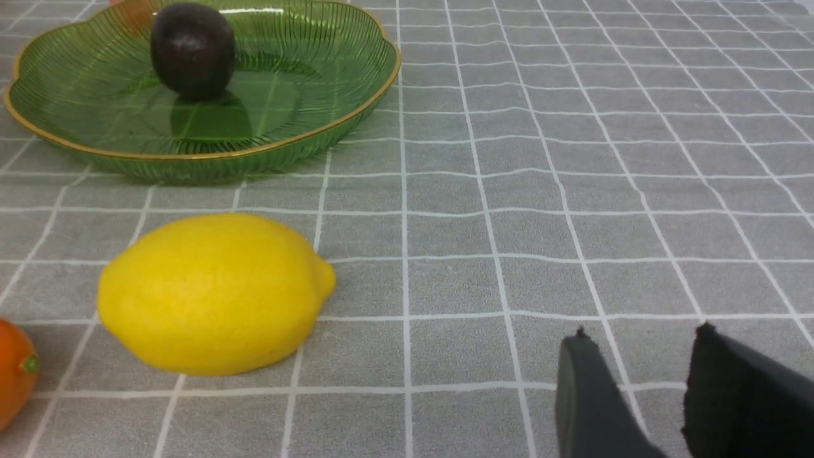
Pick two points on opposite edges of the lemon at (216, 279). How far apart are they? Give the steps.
Physical span ≈ 6.4 cm
Edge pixels: (216, 214), (216, 375)
Span in the image = 375 - 214 = 161 px
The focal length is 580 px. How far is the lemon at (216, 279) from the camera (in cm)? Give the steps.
Distance = focal length · physical span / span in the image = 580 · 6.4 / 161 = 23.1 cm
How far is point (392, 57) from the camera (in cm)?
38.9
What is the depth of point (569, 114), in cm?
41.3
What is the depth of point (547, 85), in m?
0.44
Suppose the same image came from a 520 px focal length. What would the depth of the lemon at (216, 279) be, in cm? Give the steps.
Distance = focal length · physical span / span in the image = 520 · 6.4 / 161 = 20.7 cm
